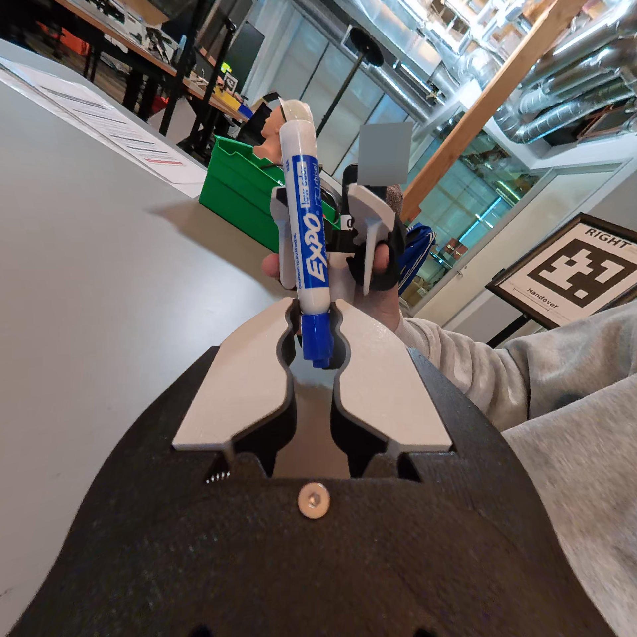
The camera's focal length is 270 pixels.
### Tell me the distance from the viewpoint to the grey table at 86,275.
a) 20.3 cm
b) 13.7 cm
a) 20.3 cm

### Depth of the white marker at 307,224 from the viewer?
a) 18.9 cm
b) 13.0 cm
b) 13.0 cm

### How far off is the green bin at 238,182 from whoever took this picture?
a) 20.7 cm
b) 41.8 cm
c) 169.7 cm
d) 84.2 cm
b) 41.8 cm

